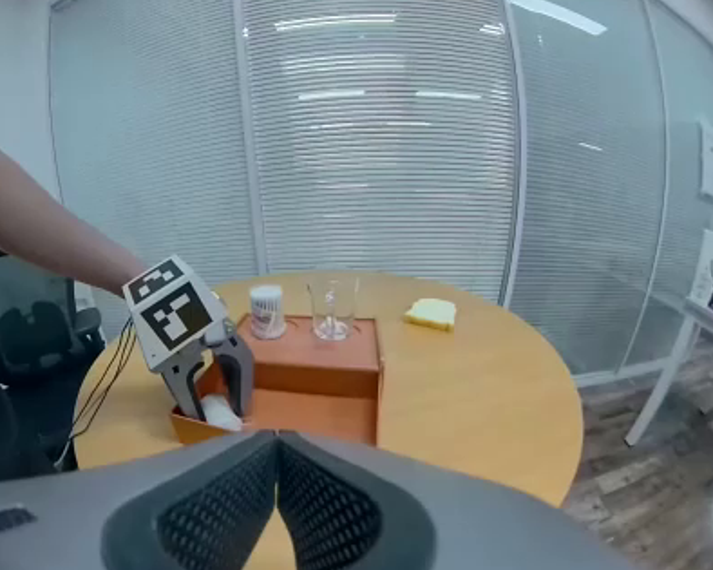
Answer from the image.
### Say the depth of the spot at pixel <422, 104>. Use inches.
39.3 in

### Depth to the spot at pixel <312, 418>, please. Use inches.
13.3 in

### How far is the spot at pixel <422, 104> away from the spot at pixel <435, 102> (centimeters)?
5.3 cm

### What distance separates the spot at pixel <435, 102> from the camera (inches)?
39.4 in

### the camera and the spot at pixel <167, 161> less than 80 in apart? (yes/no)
yes

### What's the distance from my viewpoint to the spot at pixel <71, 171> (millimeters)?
850 mm

